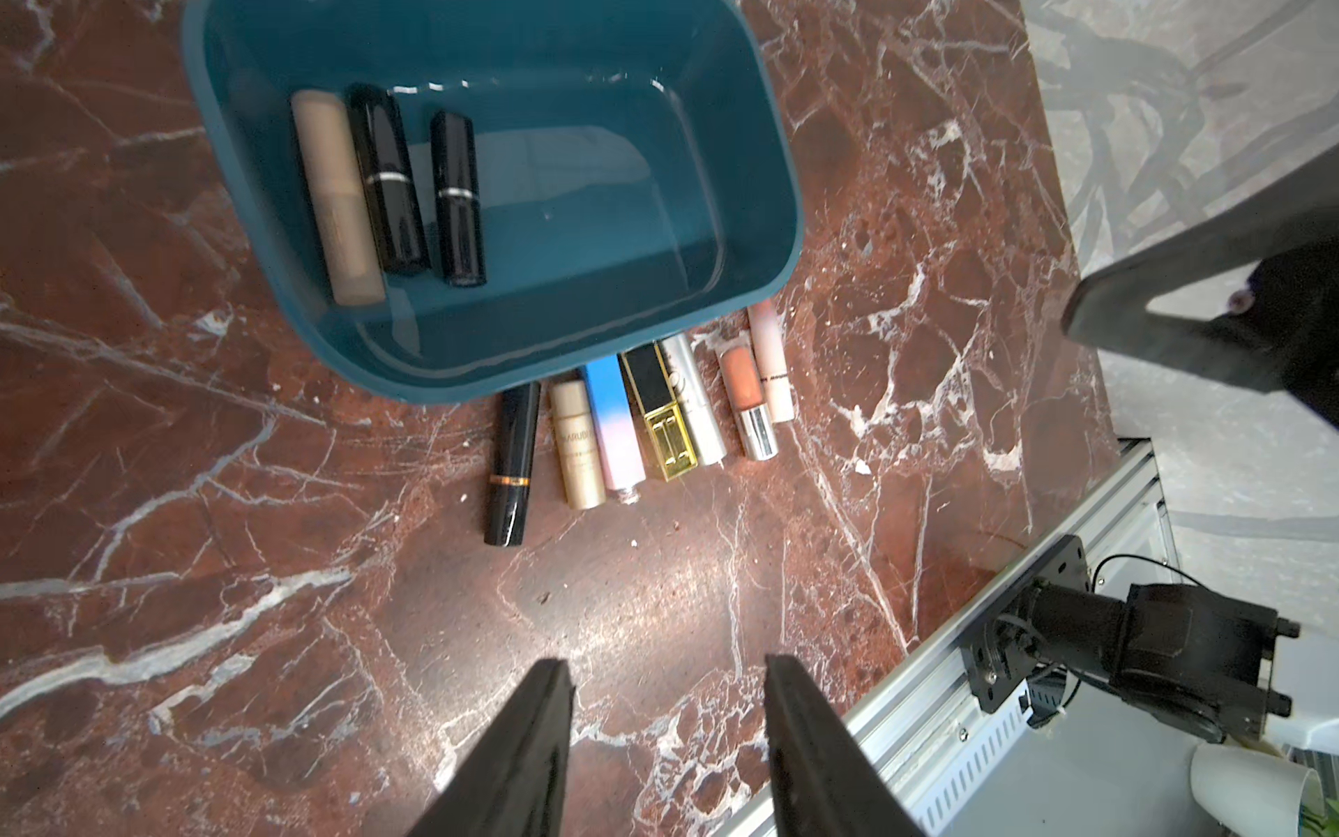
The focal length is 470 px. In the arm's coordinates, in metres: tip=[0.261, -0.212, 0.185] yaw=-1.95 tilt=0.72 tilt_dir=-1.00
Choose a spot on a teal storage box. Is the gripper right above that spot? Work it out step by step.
Teal storage box: at (786, 238)
Going straight down, the gripper lands at: (519, 547)
Gap right in the image: about 0.134 m
Gap up in the image: about 0.162 m
Image right, in the arm's axes = (cos(yaw), sin(yaw)) = (cos(-1.95), sin(-1.95)) = (-0.370, -0.929)
Image up, in the arm's axes = (-sin(yaw), cos(yaw)) = (0.929, -0.370)
Move = gap right * image right + gap up * image up = 0.134 * (-0.370, -0.929) + 0.162 * (0.929, -0.370) = (0.101, -0.184) m
New position = tip + move = (0.261, -0.212) + (0.101, -0.184) = (0.362, -0.396) m
Distance to move = sqrt(0.101^2 + (-0.184)^2) = 0.210 m
Lined up (within 0.02 m)? 0.210 >= 0.02, so no
